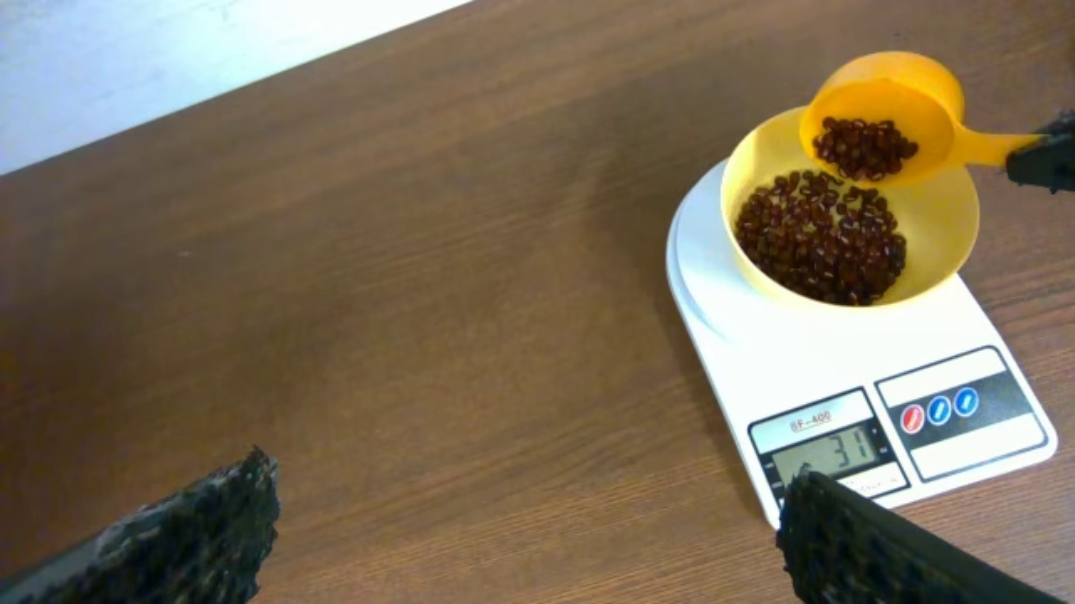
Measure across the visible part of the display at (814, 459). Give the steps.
Actual size ≈ 5.0 cm
Edges: (779, 472), (868, 442)
Size in the image = √((868 − 779)² + (472 − 442)²) = 94 px
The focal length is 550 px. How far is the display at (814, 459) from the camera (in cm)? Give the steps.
Distance from the camera = focal length × actual size ÷ size in the image = 550 × 5.0 ÷ 94 = 29.3 cm
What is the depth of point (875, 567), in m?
0.07
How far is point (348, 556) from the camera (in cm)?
33.4
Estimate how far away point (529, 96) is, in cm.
44.3
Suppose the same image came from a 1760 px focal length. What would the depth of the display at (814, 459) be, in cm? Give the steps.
Distance from the camera = focal length × actual size ÷ size in the image = 1760 × 5.0 ÷ 94 = 93.6 cm
